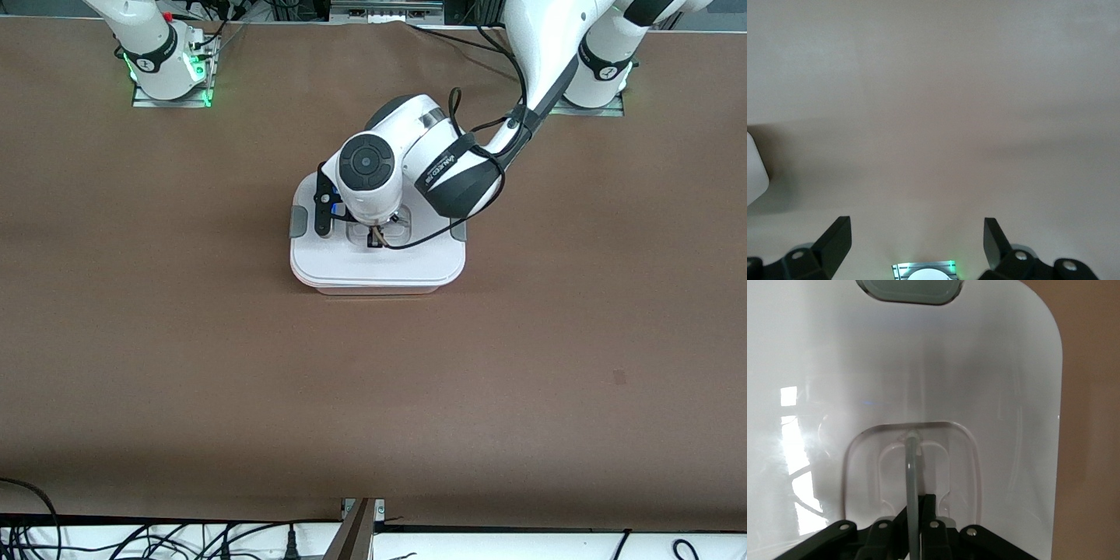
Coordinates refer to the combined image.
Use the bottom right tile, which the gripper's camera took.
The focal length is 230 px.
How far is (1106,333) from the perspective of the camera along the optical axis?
1.181ft

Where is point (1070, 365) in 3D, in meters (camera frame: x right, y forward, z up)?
(0.212, 0.351, 0.089)

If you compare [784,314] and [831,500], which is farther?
[831,500]

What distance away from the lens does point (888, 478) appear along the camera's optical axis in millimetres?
192

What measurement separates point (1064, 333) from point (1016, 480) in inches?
9.98

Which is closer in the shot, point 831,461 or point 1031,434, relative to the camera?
point 831,461

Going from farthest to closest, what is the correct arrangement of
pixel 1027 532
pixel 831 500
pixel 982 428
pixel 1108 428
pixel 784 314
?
1. pixel 1108 428
2. pixel 1027 532
3. pixel 982 428
4. pixel 831 500
5. pixel 784 314

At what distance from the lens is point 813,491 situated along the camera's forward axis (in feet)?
0.578

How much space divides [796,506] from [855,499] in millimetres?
43

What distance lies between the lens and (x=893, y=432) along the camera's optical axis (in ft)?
0.627

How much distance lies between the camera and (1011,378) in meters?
0.213

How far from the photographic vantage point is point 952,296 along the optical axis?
0.605 ft

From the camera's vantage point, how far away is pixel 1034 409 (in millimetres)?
225

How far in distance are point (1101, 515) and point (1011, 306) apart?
40.7 centimetres

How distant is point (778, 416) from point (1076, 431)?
40.2 cm

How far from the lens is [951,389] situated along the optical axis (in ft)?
0.655

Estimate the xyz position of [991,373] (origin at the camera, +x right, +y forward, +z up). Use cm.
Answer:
(5.1, 20.6, 4.5)

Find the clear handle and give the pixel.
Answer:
(911, 473)
